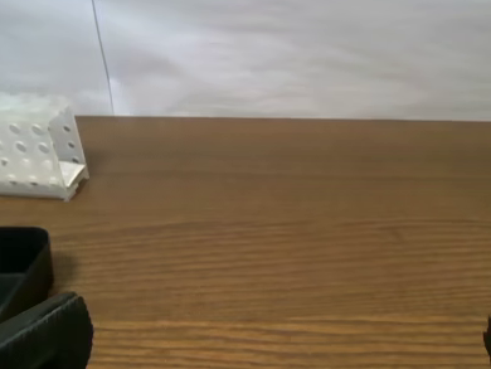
What distance is the black tray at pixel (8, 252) from the robot's fingertips? [cm] Answer in a sentence.
The black tray lies roughly 32.5 centimeters from the fingertips.
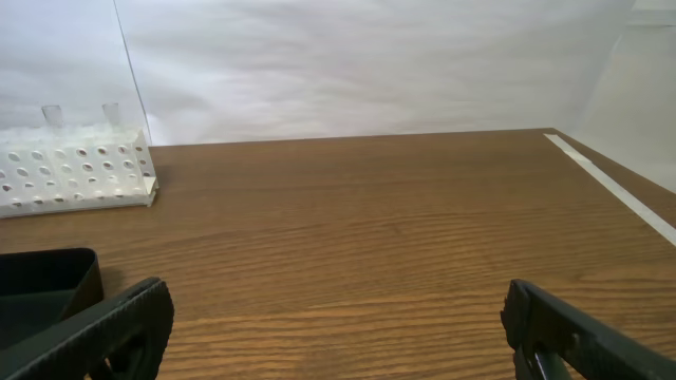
What distance is the black tray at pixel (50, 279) from the robot's fingertips? [cm] Answer in a sentence.
The black tray lies roughly 34.6 centimeters from the fingertips.
